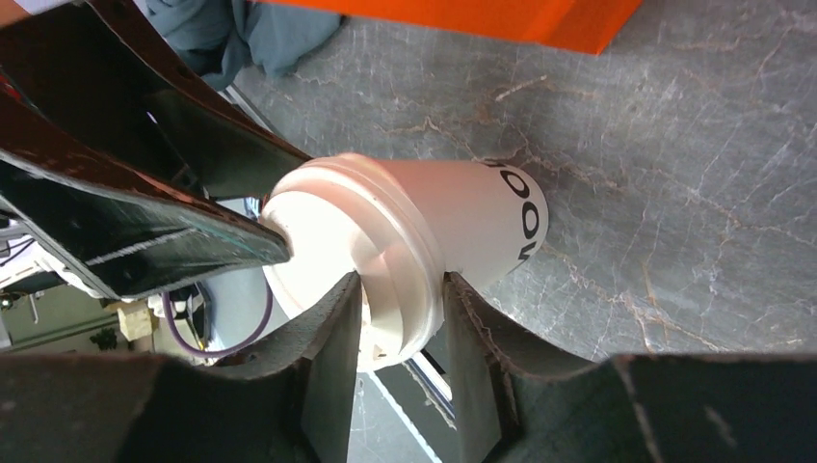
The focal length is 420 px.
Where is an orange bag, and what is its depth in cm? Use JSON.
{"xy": [574, 24], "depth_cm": 16.2}
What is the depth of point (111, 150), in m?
0.179
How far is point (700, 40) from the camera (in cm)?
16.7
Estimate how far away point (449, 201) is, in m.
0.168
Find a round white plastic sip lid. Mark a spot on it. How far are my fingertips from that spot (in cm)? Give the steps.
Where the fingertips would meet: pixel (401, 280), depth ≈ 15.0 cm
Round white plastic sip lid: pixel (344, 224), depth ≈ 14.6 cm
Forward = object depth - fingertip depth = 14.6 - 15.0 = -0.4 cm
Right of the fingertips ≈ -2.0 cm
Down from the fingertips ≈ -2.0 cm
Distance = √(forward² + right² + down²) = √((-0.4)² + (-2.0)² + (-2.0)²) = 2.9 cm
